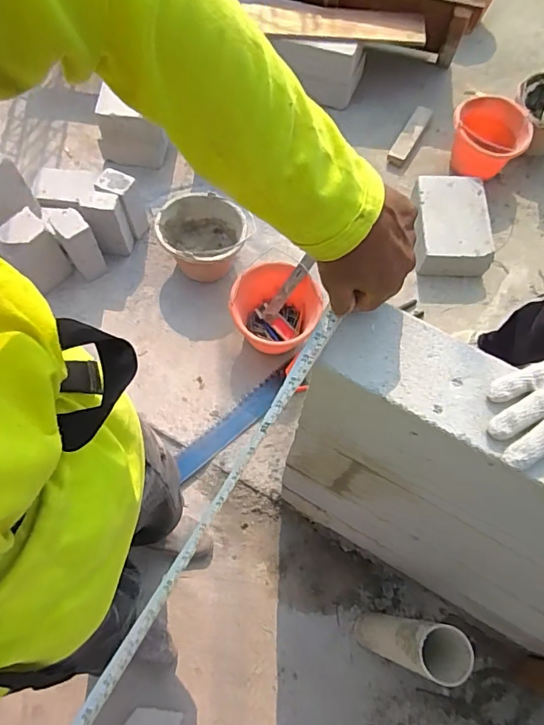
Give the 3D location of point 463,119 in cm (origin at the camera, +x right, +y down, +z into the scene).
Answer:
(60.8, -77.5, 161.7)

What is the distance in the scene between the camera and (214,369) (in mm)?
1378

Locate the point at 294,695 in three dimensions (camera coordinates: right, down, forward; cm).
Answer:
(4.8, 75.6, 106.0)

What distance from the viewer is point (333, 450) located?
25.35 inches

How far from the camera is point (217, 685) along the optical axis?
105.2 cm

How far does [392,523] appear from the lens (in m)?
0.787

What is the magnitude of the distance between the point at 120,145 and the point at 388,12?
3.336 ft

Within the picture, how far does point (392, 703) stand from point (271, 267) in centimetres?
111.5

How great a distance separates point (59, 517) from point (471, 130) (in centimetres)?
173.7

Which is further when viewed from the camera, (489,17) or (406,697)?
(489,17)

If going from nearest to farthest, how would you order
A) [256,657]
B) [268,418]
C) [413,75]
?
[268,418]
[256,657]
[413,75]

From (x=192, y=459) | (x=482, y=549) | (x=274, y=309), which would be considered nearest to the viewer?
(x=482, y=549)

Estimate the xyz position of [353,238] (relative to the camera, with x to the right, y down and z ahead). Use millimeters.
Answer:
(59, -92, 370)

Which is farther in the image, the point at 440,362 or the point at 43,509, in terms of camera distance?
the point at 440,362

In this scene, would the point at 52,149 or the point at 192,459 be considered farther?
the point at 52,149

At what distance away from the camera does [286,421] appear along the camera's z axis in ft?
4.291

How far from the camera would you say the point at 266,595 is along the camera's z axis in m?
1.139

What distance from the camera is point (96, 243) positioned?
4.442 ft

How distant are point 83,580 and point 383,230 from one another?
36.0 centimetres

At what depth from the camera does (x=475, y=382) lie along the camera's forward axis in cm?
46.2

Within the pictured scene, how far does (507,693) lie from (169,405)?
1080mm

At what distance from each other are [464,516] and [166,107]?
1.784 feet

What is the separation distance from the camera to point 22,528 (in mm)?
319
